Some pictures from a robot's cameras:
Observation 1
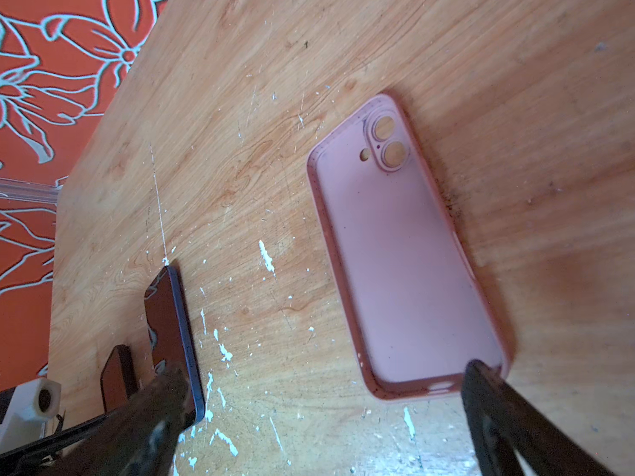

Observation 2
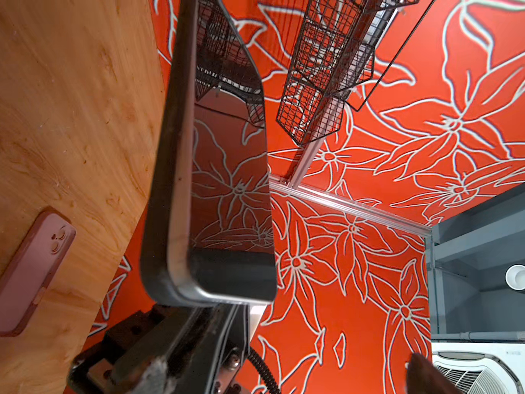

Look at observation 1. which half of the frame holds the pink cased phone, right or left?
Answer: right
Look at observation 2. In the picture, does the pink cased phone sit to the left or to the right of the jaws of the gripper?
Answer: left
